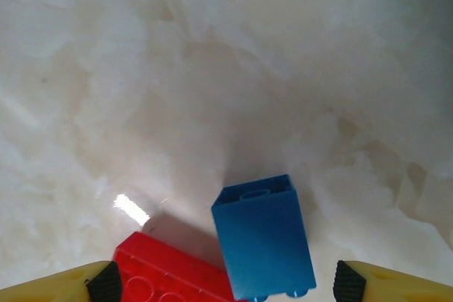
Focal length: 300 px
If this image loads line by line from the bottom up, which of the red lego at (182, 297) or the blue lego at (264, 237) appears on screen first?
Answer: the red lego
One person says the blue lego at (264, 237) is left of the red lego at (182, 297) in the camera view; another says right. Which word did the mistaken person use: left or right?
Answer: left
